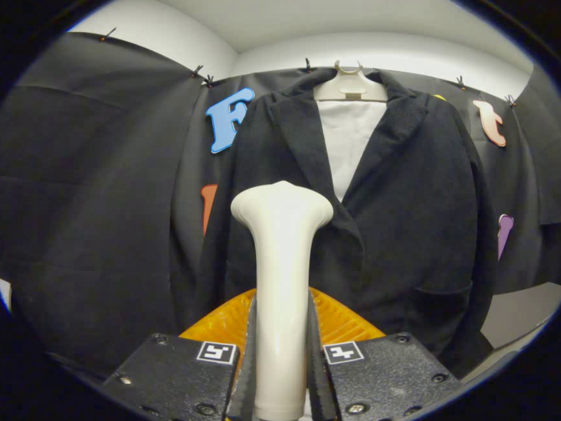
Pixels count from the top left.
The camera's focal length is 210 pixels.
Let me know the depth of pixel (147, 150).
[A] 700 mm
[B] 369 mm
A
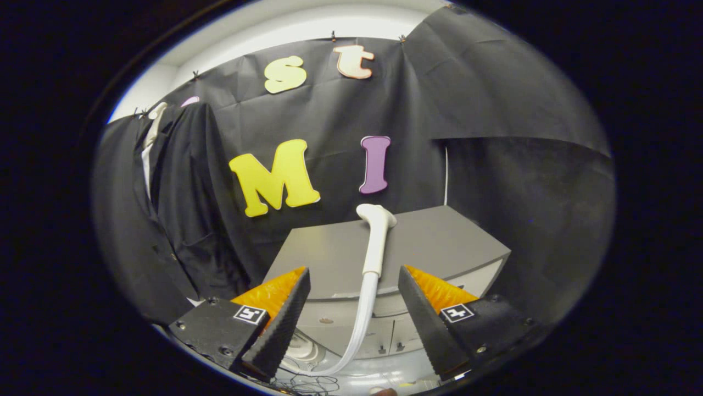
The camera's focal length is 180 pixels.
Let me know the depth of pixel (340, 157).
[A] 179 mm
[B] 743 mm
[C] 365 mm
B
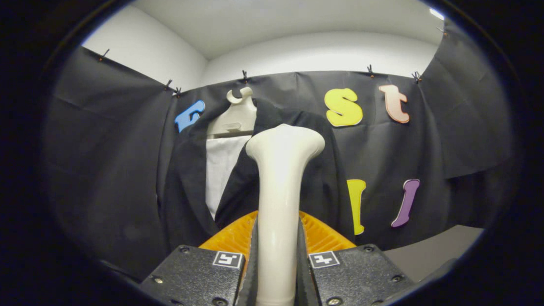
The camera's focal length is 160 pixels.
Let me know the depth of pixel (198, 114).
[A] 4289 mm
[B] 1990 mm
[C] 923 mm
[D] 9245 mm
C
